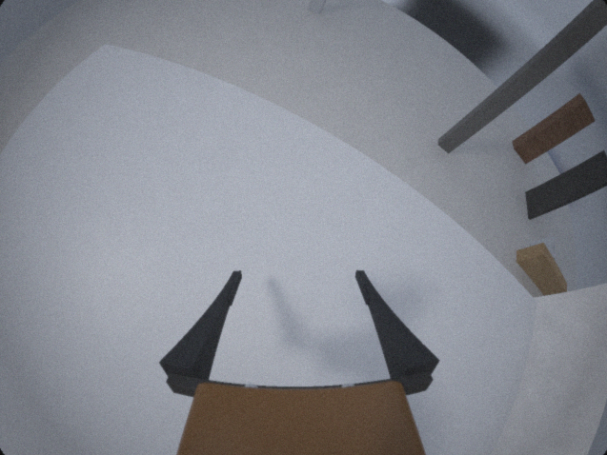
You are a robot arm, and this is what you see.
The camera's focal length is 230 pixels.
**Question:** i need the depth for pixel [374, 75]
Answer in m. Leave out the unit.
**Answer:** 1.33

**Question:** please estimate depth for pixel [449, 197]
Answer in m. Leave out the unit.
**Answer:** 1.16

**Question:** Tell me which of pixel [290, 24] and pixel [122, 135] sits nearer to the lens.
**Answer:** pixel [122, 135]

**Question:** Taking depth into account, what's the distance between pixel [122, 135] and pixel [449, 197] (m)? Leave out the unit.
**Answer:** 1.42

